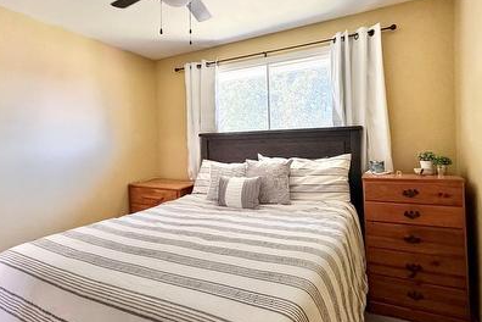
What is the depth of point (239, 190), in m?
2.320
